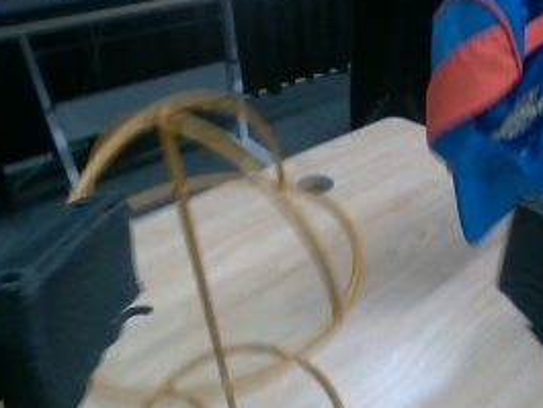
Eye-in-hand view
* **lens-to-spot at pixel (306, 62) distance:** 269 cm
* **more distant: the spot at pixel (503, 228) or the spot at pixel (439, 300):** the spot at pixel (503, 228)
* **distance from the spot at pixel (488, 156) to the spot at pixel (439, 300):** 18 cm
